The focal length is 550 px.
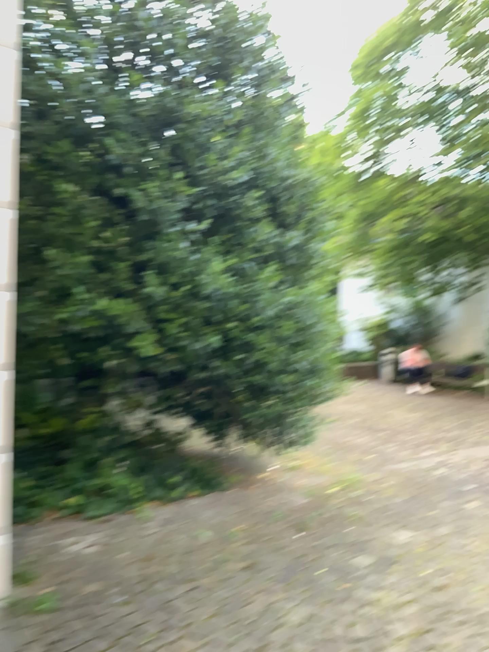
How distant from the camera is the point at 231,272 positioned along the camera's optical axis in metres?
3.86

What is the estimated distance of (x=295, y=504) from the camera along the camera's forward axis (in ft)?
13.7

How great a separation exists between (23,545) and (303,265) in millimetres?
2710

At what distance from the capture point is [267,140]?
379 cm

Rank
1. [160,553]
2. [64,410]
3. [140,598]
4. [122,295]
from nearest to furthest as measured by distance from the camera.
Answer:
[140,598] → [160,553] → [122,295] → [64,410]

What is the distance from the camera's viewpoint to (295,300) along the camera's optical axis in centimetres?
402

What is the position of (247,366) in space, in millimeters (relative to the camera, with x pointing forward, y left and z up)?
(4012, -27, -352)

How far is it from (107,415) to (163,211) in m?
1.98

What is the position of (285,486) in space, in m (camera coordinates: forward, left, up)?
(4.61, -0.35, -1.42)

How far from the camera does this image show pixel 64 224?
11.1ft

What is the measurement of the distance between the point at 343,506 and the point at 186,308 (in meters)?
1.97

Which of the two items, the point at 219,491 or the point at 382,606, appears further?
the point at 219,491

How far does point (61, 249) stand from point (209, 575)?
2101 millimetres

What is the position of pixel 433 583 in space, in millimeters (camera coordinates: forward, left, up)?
(2971, -1032, -1439)

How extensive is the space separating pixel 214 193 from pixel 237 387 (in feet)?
4.56

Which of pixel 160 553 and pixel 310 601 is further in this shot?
pixel 160 553

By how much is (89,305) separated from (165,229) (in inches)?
26.3

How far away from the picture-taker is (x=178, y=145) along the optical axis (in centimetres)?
332

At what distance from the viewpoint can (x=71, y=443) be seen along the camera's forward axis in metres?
4.27

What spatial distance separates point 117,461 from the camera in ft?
14.5

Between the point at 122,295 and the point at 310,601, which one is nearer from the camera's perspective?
the point at 310,601

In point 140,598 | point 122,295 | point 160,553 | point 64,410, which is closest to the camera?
point 140,598

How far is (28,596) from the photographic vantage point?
257cm
